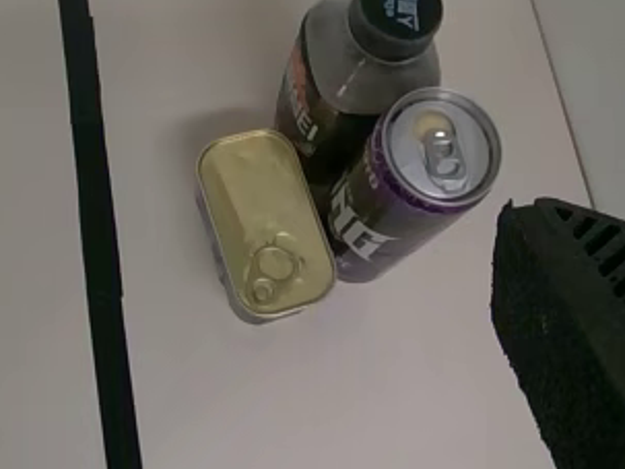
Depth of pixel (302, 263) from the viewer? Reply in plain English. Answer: I'd say 432 millimeters.
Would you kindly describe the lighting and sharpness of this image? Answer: The lighting is rather dim and the image is a little soft and grainy, though the main objects are still clear.
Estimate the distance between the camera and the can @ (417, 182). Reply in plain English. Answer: Close to 347 millimeters.
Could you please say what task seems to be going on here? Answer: The gripper seems to be positioned near a few grouped food and drink containers, perhaps to pick one up, though nothing is being held yet.
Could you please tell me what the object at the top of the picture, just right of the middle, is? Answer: It is a bottle with a dark cap and a dark label.
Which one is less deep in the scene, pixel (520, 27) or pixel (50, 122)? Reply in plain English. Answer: The closer one is pixel (50, 122).
